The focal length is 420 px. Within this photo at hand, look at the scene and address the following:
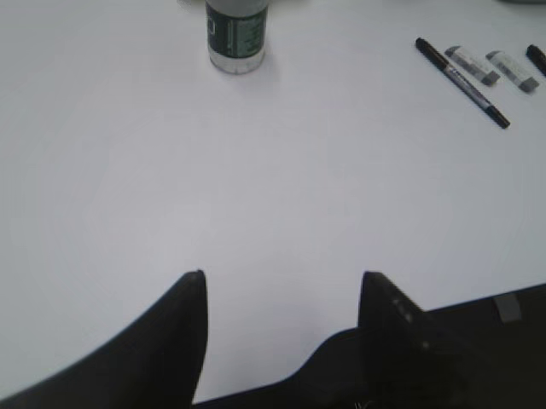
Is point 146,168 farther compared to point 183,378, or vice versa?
point 146,168

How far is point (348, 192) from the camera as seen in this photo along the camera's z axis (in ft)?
1.281

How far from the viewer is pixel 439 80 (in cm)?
46.7

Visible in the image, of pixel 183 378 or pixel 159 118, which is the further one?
pixel 159 118

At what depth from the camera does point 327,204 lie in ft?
1.254

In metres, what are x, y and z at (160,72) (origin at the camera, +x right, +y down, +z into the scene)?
(-0.115, -0.121, 0.432)

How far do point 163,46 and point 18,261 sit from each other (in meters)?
0.253

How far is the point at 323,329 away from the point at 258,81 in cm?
25.5

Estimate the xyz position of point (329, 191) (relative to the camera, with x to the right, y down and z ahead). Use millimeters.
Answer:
(52, 2, 389)

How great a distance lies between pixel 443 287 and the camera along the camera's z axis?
1.176 feet

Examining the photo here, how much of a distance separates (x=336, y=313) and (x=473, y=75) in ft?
1.038

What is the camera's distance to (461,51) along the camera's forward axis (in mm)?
478

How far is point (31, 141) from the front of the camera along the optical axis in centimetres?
38.0

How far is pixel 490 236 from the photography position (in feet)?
1.263

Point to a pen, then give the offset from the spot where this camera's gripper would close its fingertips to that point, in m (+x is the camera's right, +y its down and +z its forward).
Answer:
(462,83), offset (0.203, -0.147, 0.338)

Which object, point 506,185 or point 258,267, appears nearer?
point 258,267

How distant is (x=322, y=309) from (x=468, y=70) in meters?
0.324

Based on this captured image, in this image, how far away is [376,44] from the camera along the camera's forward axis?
1.585 feet
